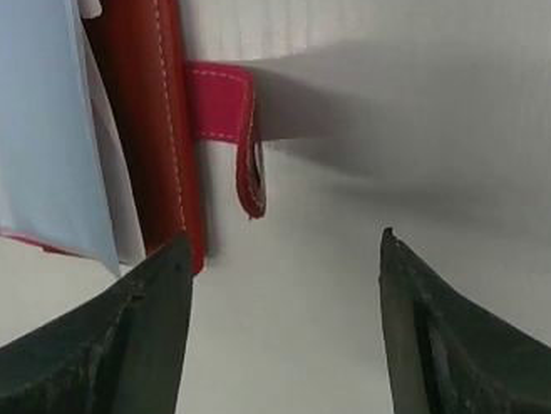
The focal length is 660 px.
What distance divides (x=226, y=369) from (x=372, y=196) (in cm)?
8.3

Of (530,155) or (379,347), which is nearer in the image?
(530,155)

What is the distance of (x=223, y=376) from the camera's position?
0.216 meters

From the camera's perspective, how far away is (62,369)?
0.082 meters

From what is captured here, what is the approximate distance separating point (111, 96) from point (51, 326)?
87 millimetres

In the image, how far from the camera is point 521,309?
0.541 feet

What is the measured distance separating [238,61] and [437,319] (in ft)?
0.303

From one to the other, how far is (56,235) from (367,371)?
10.0 centimetres

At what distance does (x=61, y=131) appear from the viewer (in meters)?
0.174

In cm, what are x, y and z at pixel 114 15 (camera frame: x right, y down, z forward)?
(-4.0, -4.7, 16.3)

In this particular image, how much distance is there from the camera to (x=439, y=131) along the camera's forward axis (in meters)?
0.153

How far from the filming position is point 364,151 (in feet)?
0.532

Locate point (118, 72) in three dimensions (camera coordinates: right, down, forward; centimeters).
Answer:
(-4.0, -3.4, 16.9)

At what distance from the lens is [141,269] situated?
0.418 ft

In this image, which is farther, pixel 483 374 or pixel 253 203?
pixel 253 203

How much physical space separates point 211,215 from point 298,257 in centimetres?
2.8

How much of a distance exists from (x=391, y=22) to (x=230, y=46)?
41 millimetres

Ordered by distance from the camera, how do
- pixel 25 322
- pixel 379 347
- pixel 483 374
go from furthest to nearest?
pixel 25 322
pixel 379 347
pixel 483 374

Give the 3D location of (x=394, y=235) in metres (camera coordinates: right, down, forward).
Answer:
(0.031, 0.007, 0.169)

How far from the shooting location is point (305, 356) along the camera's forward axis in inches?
7.85

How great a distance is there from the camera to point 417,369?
0.098m

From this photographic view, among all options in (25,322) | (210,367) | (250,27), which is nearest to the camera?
(250,27)

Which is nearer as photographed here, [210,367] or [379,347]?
[379,347]
